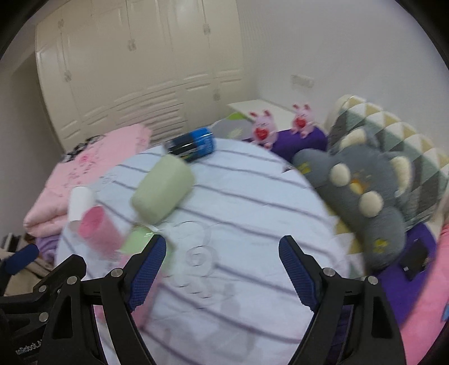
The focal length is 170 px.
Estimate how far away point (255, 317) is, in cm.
15.0
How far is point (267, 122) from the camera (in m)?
0.611
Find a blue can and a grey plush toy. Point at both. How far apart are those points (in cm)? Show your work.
Blue can: pixel (190, 146), depth ≈ 35.8 cm
Grey plush toy: pixel (364, 183), depth ≈ 46.5 cm
Difference in the image plane ≈ 58.2 cm
Depth difference = 46.5 - 35.8 = 10.7 cm
Straight-line distance = sqrt(difference in the image plane^2 + depth difference^2) = sqrt(58.2^2 + 10.7^2) = 59.2 cm
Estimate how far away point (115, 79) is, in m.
1.217
